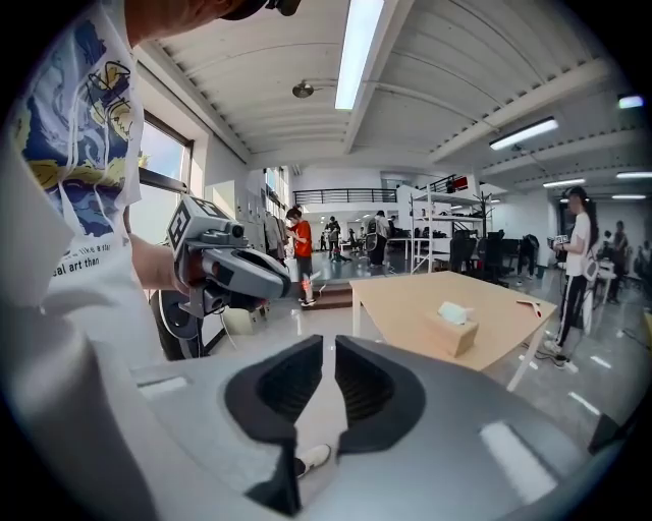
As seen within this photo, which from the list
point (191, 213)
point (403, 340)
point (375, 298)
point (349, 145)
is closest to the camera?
point (191, 213)

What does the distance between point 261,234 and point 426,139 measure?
3.390m

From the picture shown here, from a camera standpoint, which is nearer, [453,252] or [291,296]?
[453,252]

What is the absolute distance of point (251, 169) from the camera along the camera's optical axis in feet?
8.441

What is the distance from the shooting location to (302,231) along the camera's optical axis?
7.223ft

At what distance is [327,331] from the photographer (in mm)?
1796

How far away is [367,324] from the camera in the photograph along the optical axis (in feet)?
6.174

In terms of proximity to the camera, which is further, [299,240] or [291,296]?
[291,296]

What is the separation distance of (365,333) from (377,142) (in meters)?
3.215

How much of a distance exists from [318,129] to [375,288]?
8.379 ft

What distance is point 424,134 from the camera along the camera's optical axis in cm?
199.6

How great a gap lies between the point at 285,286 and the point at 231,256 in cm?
7.5

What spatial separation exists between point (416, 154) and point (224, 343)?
4.614 m

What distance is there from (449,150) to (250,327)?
432.8cm

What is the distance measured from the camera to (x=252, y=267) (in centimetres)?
15.8

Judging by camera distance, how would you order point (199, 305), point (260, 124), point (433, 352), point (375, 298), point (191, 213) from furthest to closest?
point (260, 124), point (375, 298), point (433, 352), point (199, 305), point (191, 213)

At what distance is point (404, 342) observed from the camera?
47.2cm

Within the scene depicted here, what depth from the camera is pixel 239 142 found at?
1.976 meters

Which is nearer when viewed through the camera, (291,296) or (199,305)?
(199,305)

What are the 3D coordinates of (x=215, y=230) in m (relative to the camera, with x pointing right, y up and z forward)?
(-0.152, 0.038, 0.178)

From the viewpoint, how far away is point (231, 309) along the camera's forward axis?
160.5 cm

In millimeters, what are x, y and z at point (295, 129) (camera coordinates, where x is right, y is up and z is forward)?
(-517, 2054, 1994)

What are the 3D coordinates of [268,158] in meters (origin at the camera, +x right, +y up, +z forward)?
(-1.145, 1.918, 2.517)
